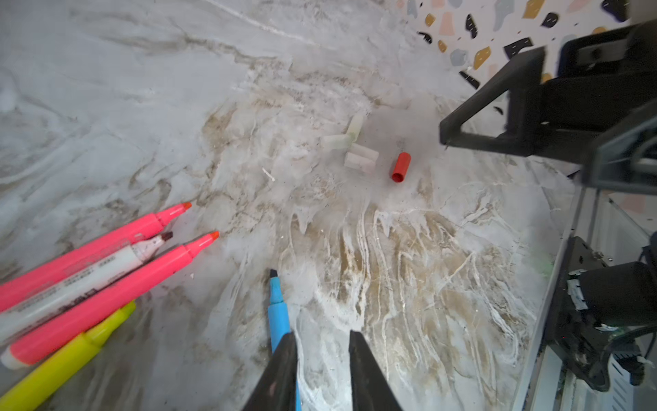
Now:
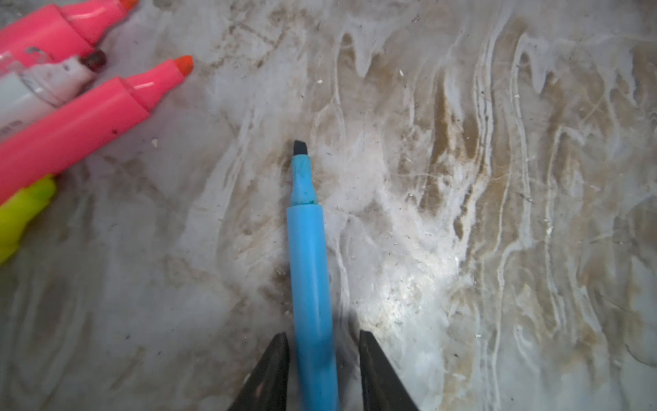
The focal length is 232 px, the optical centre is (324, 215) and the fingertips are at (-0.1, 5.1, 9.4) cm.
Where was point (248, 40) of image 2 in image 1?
[245, 219]
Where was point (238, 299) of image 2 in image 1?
[238, 366]
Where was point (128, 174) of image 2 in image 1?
[175, 295]
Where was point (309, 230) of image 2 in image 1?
[281, 317]
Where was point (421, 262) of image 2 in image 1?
[341, 330]
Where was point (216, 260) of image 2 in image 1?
[225, 342]
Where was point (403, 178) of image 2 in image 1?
[327, 284]
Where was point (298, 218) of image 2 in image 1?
[275, 311]
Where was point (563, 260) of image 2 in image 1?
[413, 321]
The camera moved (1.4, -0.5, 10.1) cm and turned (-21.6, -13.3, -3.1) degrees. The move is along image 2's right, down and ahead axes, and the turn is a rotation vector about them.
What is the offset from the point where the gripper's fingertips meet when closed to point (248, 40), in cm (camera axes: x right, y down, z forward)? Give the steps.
Match in image 1: (245, 219)
Lens distortion: small, but non-square pixels can throw off triangulation
Depth by eye ~ 10.5 cm
Right of the camera ~ -3.5 cm
Down from the camera ~ -7.4 cm
Offset = (right, down, depth) - fingertips = (-3.5, -7.4, 10.5) - (-0.1, 5.1, 9.4) = (-3.4, -12.5, 1.1) cm
Between the fingers? no
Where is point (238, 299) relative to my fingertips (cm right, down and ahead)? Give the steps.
Match in image 1: (238, 366)
Lens distortion: small
With the camera's turn undone = (238, 366) rotated by (21.6, 13.3, 3.1) degrees = (299, 255)
Disparity in x = 299 - 238 = 61 px
Pixels from centre = 299 - 324 = -25 px
Depth = (focal length * move right - pixels from centre * move ahead) / disparity = (232 * 1.4 - (-25) * 10.1) / 61 = (324.8 - (-252.5)) / 61 = 577.3 / 61 = 9.5 cm
Right of the camera ~ -3.5 cm
Down from the camera ~ 3.2 cm
Offset = (right, down, depth) - fingertips = (-3.5, 3.2, 9.5) - (-0.1, 5.1, 9.4) = (-3.4, -1.9, 0.1) cm
Between the fingers? maybe
